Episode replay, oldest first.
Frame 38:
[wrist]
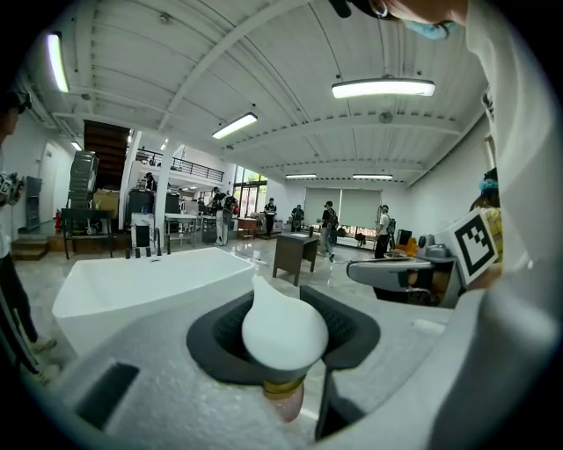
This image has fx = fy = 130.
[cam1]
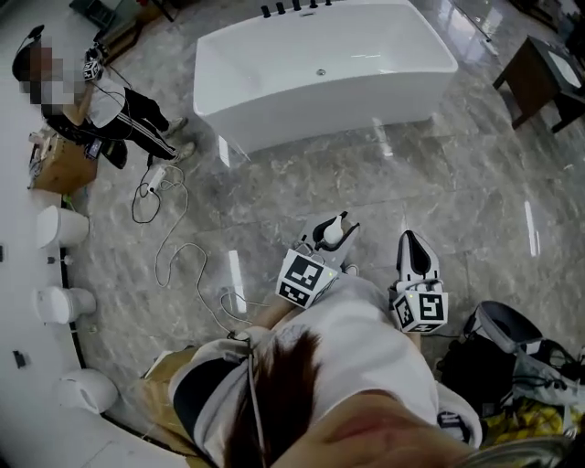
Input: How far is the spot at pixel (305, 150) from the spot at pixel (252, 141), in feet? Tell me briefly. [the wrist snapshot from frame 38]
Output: My estimate is 4.8 feet.
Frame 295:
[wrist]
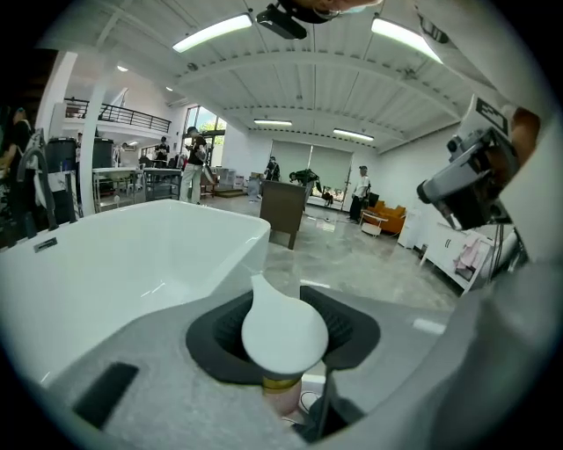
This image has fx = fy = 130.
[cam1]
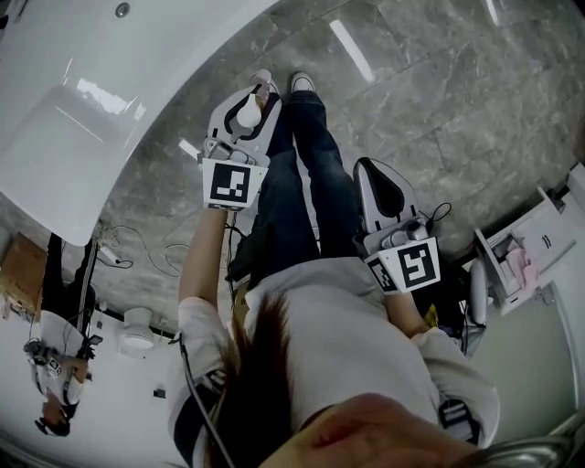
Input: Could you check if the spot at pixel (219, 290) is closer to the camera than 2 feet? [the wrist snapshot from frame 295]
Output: Yes.
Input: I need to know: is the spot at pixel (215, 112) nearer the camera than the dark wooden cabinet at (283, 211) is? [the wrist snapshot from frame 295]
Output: No.
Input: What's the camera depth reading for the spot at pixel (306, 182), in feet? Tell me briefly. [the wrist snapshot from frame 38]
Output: 19.5 feet or so.
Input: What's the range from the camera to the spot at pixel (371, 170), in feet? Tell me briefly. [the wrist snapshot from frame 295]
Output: I'd estimate 15.5 feet.
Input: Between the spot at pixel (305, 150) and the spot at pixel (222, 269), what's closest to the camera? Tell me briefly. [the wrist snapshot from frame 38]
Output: The spot at pixel (222, 269).
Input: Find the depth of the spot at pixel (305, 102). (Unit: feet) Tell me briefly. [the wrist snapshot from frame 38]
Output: I'd estimate 5.6 feet.
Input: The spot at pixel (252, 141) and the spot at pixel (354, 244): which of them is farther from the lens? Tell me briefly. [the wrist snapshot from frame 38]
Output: The spot at pixel (354, 244), by depth.
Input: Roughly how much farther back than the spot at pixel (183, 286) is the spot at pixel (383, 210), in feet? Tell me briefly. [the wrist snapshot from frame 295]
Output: Close to 9.8 feet.
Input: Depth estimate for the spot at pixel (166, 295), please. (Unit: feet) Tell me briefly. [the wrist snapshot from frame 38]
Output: Roughly 1.8 feet.
